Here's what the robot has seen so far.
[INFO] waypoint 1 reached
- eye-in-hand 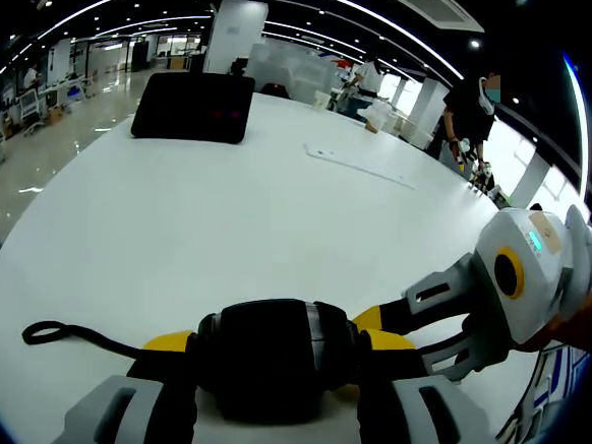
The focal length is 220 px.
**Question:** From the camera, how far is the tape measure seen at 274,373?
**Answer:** Roughly 0.065 m

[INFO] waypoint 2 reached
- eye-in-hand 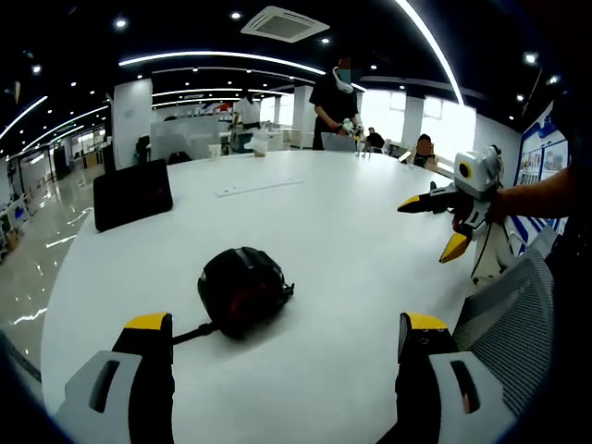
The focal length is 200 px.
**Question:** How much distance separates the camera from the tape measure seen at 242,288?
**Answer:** Roughly 0.161 m

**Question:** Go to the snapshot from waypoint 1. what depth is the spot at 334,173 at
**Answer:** Roughly 0.403 m

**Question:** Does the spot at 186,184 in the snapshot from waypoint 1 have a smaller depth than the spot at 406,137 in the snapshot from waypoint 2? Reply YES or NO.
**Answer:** YES

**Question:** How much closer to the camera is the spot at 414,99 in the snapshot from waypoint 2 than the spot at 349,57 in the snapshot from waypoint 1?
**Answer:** 0.975 m

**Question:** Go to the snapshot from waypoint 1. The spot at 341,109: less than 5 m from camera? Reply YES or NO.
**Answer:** YES

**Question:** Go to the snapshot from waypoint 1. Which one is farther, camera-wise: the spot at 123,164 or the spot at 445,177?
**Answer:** The spot at 445,177

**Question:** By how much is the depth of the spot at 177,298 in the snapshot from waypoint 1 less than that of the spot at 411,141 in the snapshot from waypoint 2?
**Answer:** 4.224 m

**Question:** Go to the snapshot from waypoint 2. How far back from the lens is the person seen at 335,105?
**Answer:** Roughly 1.476 m

